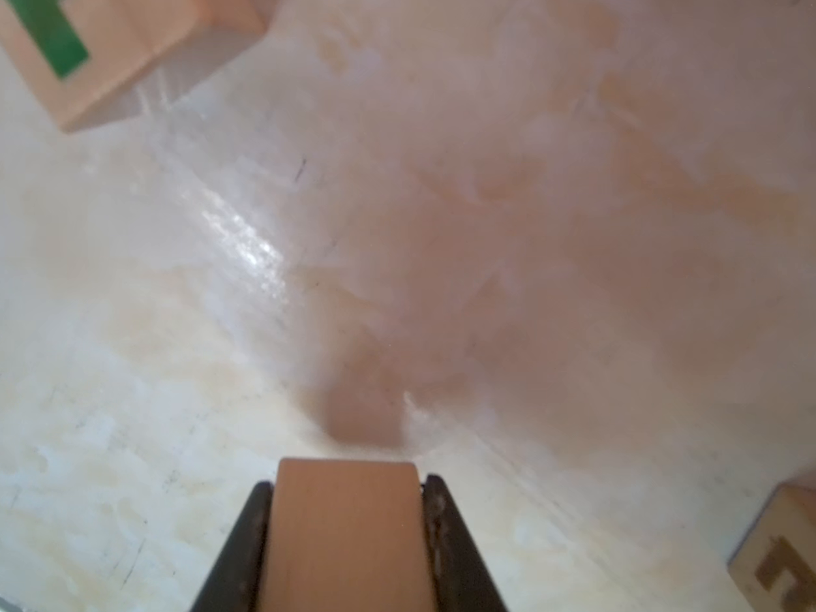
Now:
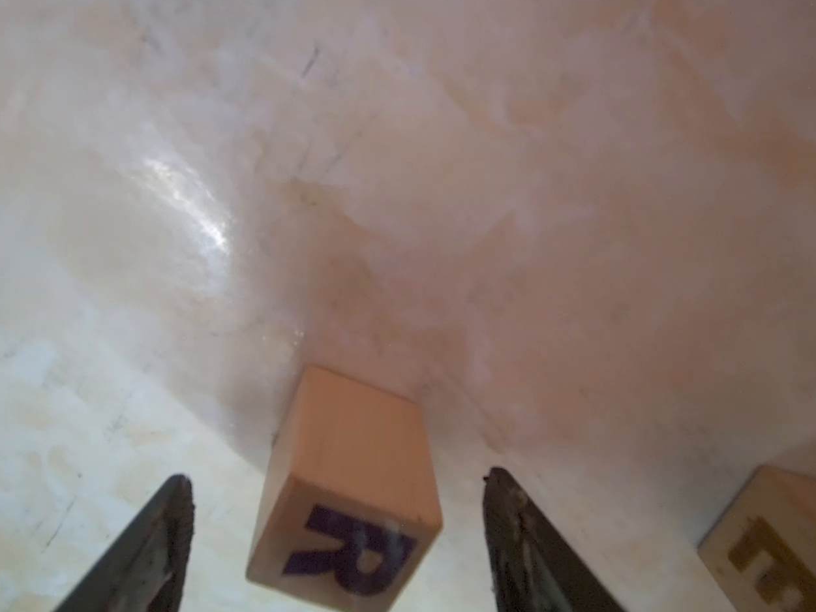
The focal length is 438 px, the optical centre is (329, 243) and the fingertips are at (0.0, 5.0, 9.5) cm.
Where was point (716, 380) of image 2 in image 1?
[719, 408]
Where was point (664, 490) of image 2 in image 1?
[685, 512]
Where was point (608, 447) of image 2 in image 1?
[620, 476]
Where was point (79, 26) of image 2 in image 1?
[110, 164]
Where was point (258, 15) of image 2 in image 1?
[252, 138]
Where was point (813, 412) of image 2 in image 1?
out of view
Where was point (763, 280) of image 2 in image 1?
[748, 314]
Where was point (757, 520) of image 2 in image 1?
[779, 540]
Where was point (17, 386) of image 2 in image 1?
[88, 450]
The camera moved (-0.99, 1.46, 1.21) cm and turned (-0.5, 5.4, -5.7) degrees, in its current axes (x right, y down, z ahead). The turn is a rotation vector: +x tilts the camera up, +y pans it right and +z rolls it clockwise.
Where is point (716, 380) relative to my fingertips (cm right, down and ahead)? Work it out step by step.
Match in image 1: (719, 408)
Lens distortion: small
With the camera's turn undone = (719, 408) rotated by (0.5, -5.4, 5.7) degrees = (633, 425)
Disparity in x = 633 - 716 = -83 px
Pixels from centre = 633 - 329 = 304 px
Depth = (focal length · move right - pixels from centre · move ahead) / disparity = (438 · (-0.99) - 304 · 1.21) / (-83) = (-433.62 - 367.84) / (-83) = -801.46 / (-83) = 9.7 cm
Right of the camera ≈ 8.6 cm
Down from the camera ≈ 2.8 cm
From the fingertips = (right, down, depth) - fingertips = (8.6, 2.8, 9.7) - (0.0, 5.0, 9.5) = (8.6, -2.2, 0.2) cm
Between the fingers? no
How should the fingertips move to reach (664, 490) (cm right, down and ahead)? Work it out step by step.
Match in image 1: (685, 512)
Lens distortion: small
With the camera's turn undone = (685, 512) rotated by (0.5, -5.4, 5.7) degrees = (594, 519)
Disparity in x = 594 - 664 = -70 px
Pixels from centre = 594 - 329 = 265 px
Depth = (focal length · move right - pixels from centre · move ahead) / disparity = (438 · (-0.99) - 265 · 1.21) / (-70) = (-433.62 - 320.65) / (-70) = -754.27 / (-70) = 10.8 cm
Right of the camera ≈ 8.3 cm
Down from the camera ≈ 5.7 cm
From the fingertips = (right, down, depth) - fingertips = (8.3, 5.7, 10.8) - (0.0, 5.0, 9.5) = (8.3, 0.7, 1.3) cm
Between the fingers? no
